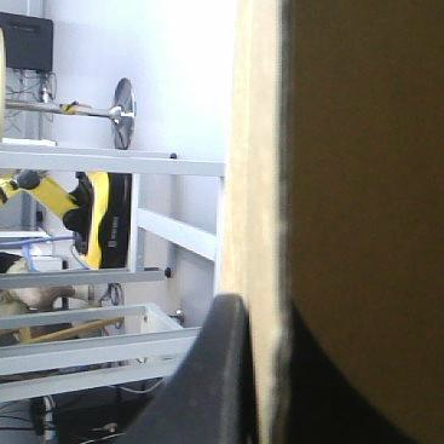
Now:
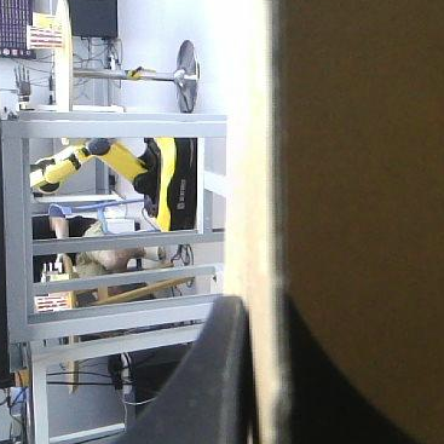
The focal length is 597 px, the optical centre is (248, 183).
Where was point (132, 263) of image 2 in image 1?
[58, 302]
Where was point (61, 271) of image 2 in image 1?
out of view
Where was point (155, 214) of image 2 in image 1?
[85, 252]
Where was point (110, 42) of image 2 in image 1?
[44, 76]
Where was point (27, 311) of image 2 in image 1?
out of view
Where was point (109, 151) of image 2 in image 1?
[39, 186]
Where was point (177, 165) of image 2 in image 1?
[110, 201]
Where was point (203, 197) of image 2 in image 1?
[136, 235]
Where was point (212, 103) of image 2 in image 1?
[147, 141]
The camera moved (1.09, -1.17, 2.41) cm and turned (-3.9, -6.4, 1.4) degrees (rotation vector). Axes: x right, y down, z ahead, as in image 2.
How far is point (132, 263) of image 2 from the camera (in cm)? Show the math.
Match in image 1: (58, 302)
Lens distortion: small
Corrected for the turn = (58, 302) rotated by (3.9, 6.4, -1.4) degrees = (133, 261)
Parallax in y = 261 - 263 = -2 px, too small to triangulate
Estimated depth ~ 378.1 cm
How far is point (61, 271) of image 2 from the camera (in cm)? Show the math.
Match in image 1: out of view, so can't triangulate
Estimated depth ~ 374.4 cm
